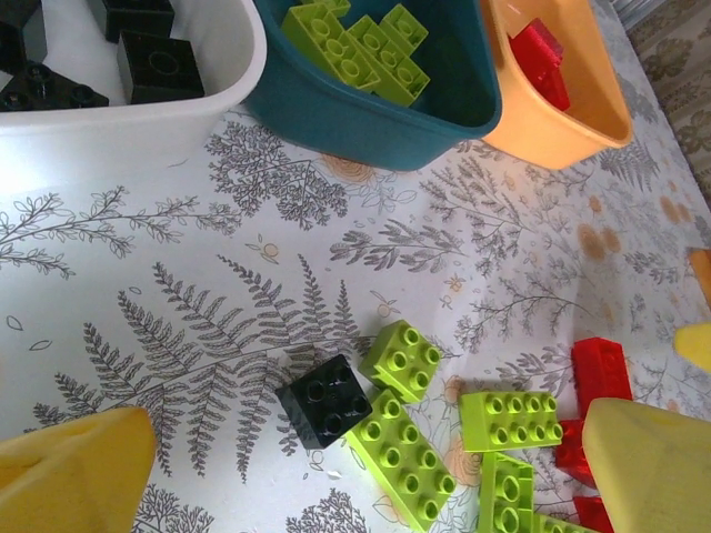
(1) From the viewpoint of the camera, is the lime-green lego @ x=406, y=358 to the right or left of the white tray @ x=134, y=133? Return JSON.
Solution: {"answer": "right"}
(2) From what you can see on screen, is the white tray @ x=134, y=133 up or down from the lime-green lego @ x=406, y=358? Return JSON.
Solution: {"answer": "up"}
